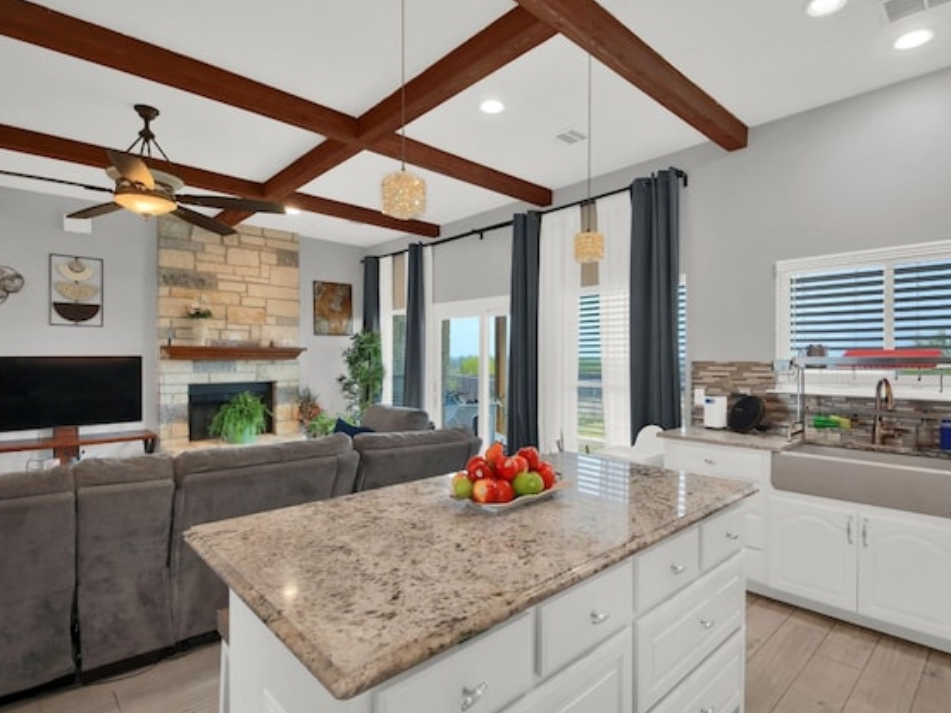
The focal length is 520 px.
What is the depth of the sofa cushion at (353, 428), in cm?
436.3
